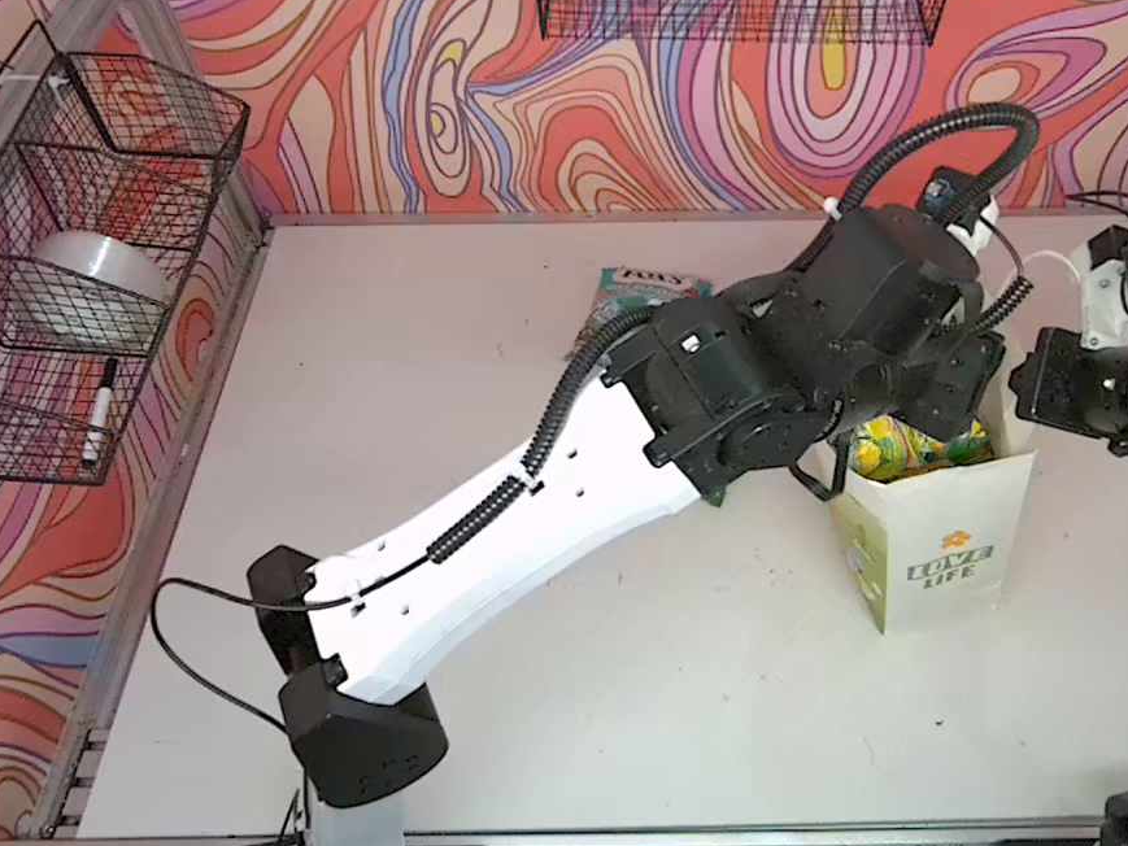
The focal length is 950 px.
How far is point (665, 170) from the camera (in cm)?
123.3
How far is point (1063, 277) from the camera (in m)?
0.70
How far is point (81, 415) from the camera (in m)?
0.74
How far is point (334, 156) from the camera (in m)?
1.20
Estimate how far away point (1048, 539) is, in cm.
94.9
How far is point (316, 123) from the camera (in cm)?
115.1
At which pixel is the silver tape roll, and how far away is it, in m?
(105, 264), 0.748 m
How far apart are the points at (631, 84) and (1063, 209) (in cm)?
62.1
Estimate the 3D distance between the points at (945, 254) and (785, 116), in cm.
76.4
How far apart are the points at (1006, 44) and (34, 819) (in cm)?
123.1
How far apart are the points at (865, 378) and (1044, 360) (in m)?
0.23
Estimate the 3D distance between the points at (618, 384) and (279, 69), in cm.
84.9
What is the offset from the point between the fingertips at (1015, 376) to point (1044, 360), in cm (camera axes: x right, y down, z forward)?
-2.0, -1.9, -10.8
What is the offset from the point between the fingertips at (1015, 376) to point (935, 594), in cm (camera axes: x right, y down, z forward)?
-4.7, 19.2, 6.2
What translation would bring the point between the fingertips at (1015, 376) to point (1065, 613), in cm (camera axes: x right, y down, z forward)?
10.3, 23.7, 15.2
